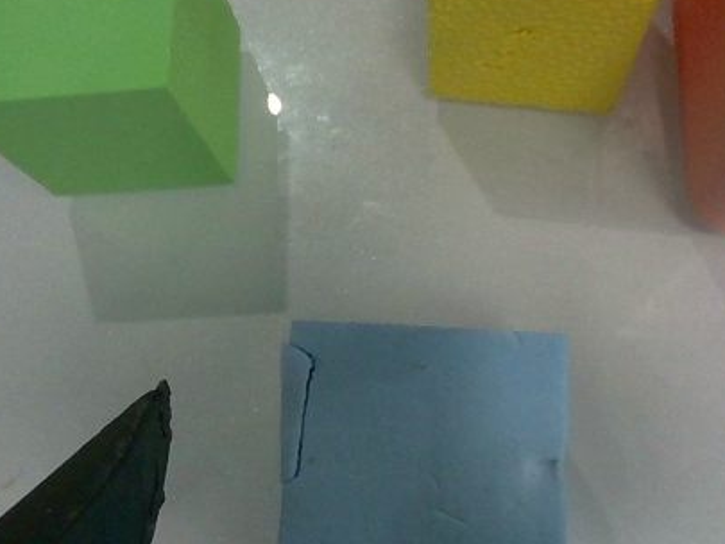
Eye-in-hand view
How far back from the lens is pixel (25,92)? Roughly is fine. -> Roughly 7 inches
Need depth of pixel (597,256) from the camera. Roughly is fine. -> Roughly 9 inches
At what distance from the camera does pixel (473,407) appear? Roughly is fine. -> Roughly 6 inches
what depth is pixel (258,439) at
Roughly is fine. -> Roughly 9 inches
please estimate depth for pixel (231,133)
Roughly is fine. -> Roughly 9 inches
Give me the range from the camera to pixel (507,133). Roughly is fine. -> Roughly 9 inches
